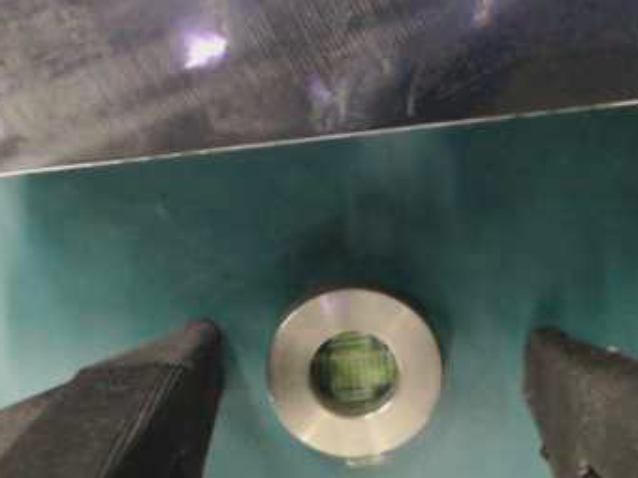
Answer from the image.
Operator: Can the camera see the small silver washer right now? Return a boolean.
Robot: True
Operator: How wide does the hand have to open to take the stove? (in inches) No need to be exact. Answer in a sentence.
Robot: I can't tell, because I don't see any stove.
